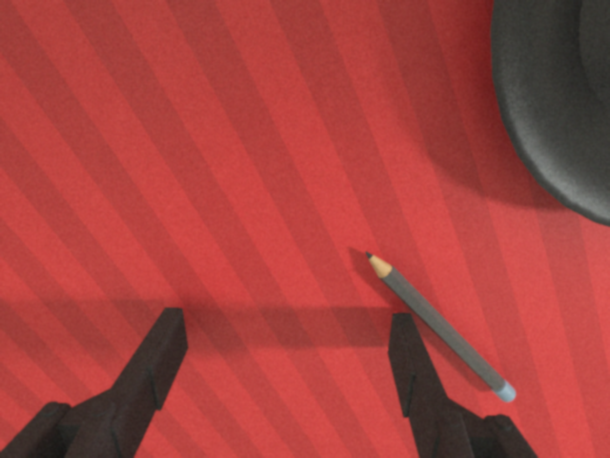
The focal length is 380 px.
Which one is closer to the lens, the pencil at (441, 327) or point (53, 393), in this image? the pencil at (441, 327)
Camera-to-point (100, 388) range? 0.195 m
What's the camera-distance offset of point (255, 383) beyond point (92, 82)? 0.058 m
